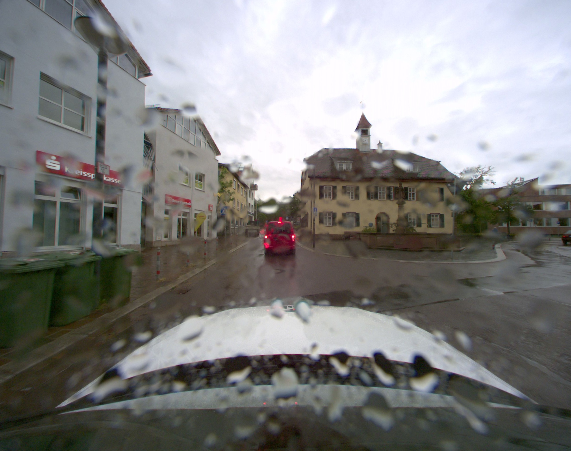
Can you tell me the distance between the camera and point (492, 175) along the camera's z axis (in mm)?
30629

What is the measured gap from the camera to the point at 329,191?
24.7m

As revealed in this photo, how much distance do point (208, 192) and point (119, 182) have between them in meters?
11.4

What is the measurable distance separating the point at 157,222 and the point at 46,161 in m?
7.86

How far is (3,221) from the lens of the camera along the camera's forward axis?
21.8ft

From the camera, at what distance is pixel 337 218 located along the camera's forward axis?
24528 mm

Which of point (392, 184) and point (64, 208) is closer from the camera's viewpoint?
point (64, 208)

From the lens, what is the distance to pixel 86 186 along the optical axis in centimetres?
873

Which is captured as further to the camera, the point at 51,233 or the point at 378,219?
the point at 378,219

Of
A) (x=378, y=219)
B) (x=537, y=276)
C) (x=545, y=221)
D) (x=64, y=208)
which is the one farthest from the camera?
(x=545, y=221)

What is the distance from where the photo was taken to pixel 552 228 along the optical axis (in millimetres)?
41385

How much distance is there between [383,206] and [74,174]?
25.3m

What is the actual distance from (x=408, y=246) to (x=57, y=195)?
16.5 m

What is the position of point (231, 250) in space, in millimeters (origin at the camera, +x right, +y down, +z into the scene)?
(-3620, 1653, 13412)

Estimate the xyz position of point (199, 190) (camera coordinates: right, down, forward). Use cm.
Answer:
(-833, -306, 1983)

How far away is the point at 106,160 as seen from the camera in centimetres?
409

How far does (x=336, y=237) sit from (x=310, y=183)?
22.5ft

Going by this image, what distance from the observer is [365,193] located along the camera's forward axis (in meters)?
24.7

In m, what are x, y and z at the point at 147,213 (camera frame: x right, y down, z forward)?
(-9.74, -0.71, 14.71)

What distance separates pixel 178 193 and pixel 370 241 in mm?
15043

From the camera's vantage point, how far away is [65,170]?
7.95 metres

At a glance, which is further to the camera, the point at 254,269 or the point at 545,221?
the point at 545,221

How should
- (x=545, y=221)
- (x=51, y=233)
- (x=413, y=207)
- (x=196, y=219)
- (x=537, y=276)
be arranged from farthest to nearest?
(x=545, y=221) → (x=413, y=207) → (x=196, y=219) → (x=51, y=233) → (x=537, y=276)
